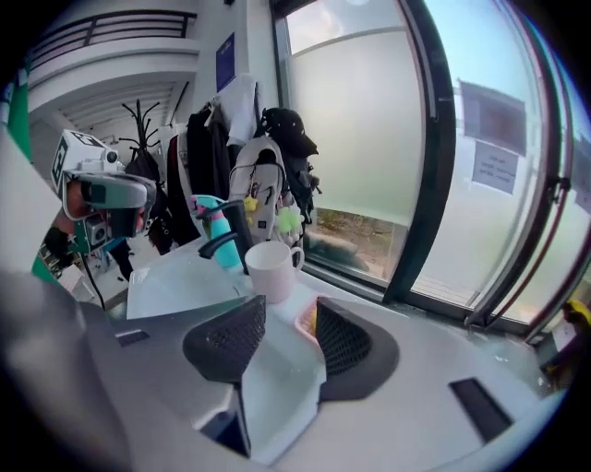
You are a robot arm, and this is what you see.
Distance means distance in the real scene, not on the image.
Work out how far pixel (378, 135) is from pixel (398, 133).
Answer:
12.0 cm
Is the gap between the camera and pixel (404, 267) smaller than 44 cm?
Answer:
No
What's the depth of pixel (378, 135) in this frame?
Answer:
65.5 cm
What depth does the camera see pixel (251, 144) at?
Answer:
58.1 cm
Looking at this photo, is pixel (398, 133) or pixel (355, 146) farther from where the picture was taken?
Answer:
Pixel (355, 146)
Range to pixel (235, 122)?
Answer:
54.7 cm
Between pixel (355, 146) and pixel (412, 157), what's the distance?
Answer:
34.6 cm
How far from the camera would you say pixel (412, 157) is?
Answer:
58.8 cm
